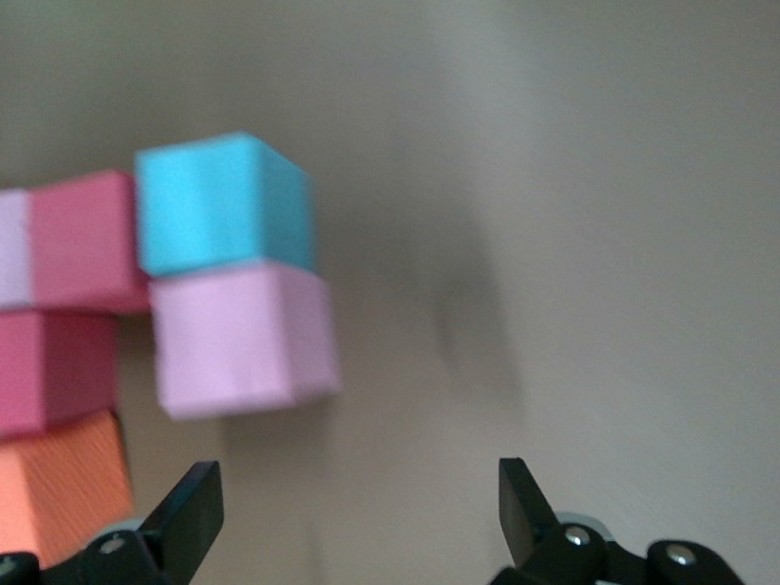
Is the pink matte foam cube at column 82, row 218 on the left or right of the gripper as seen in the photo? Left, as far as I can tell.
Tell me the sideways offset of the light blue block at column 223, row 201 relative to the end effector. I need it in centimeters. 6.6 cm left, roughly.
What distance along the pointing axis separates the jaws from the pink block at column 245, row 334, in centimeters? Approximately 4.7 cm.
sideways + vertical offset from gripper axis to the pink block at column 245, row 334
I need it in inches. You'd move 2.1 in left and 1.5 in up.
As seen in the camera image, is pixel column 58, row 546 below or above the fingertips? Pixel column 58, row 546 appears below the fingertips in the camera image.
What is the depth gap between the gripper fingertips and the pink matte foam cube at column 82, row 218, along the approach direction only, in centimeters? Around 7.9 cm to go.
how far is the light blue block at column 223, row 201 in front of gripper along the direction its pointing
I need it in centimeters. The light blue block at column 223, row 201: 6.3 cm.
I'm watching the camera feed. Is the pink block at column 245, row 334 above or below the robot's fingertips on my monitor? In the frame, the pink block at column 245, row 334 is above the robot's fingertips.
